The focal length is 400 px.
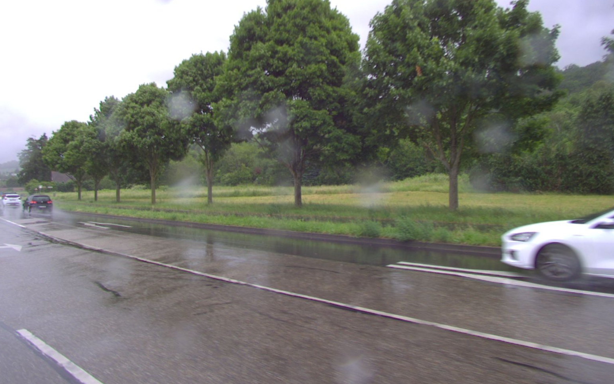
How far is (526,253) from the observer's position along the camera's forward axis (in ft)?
32.6

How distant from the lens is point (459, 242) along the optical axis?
1101 centimetres

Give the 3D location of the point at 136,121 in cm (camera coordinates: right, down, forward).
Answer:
(-1528, -609, 3430)

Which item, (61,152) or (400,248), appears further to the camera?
(61,152)

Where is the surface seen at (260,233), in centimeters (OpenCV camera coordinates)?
(-184, 160, 1557)

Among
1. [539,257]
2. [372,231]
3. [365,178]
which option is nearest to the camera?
[539,257]

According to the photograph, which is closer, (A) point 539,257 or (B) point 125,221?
(A) point 539,257

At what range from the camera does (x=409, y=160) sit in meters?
75.3

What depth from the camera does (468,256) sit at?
35.9 ft

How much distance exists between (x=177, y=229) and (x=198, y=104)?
11.1m

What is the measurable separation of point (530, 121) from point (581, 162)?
26.4m

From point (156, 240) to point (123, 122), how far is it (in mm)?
26419

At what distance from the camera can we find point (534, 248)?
32.6 ft

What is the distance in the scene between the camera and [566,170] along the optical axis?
40.4 meters

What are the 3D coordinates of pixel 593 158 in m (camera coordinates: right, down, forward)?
(26.72, -3.07, 38.92)

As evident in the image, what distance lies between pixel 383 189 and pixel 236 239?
34807 mm

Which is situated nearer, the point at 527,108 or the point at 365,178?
the point at 527,108

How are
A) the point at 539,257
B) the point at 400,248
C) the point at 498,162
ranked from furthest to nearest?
the point at 498,162 > the point at 400,248 > the point at 539,257

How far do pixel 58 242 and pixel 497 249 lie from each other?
12769 mm

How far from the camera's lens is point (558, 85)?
16.2 metres

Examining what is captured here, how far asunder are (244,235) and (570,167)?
3634 cm

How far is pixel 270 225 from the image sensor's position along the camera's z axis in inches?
629

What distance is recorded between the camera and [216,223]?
1783 cm
